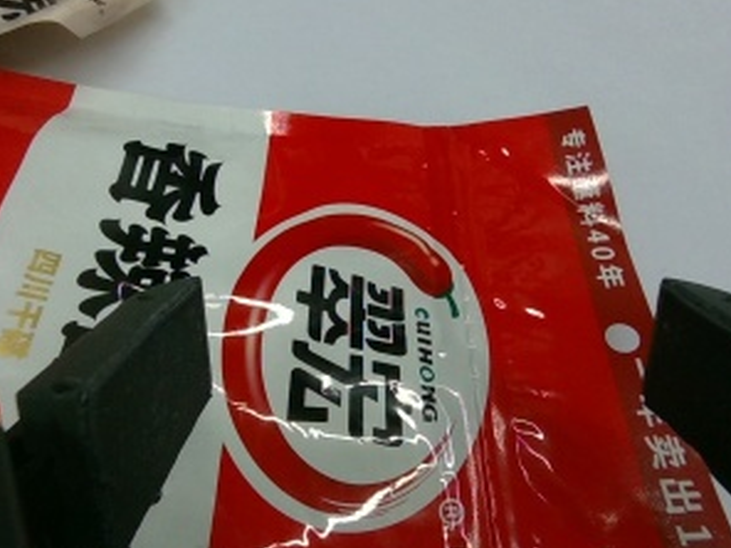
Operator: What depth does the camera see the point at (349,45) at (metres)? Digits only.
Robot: 0.196
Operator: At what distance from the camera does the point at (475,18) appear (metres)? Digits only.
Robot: 0.218
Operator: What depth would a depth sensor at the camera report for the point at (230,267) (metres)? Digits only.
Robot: 0.137
